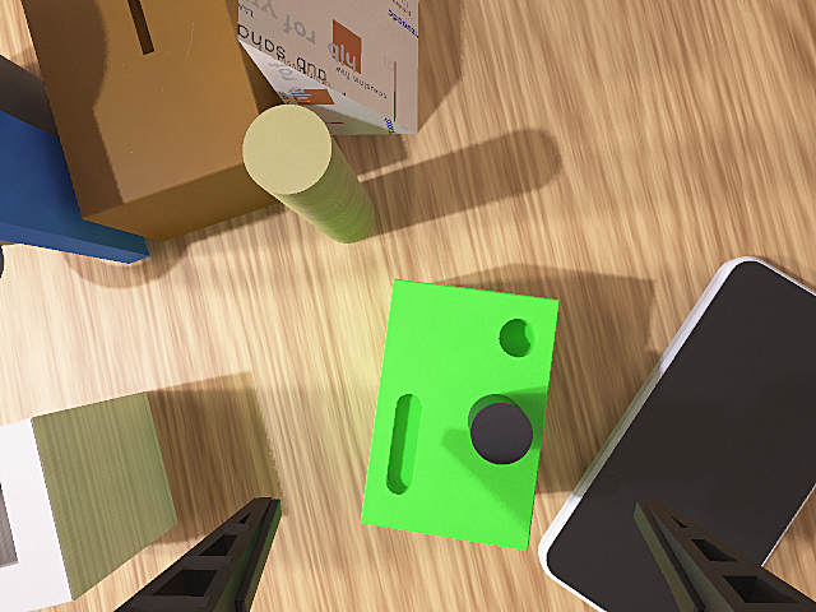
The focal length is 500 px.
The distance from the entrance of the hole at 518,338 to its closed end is 1 centimeter.
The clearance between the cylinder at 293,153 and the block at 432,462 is 3 centimeters.
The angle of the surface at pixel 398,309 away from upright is 89°.
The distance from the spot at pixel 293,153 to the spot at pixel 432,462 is 11 centimeters.
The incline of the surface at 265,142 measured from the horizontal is 0°.
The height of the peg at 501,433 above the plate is 2 centimeters.
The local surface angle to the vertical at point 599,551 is 90°.
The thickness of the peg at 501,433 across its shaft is 2 centimeters.
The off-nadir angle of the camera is 5°.
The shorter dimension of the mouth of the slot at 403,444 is 1 centimeter.
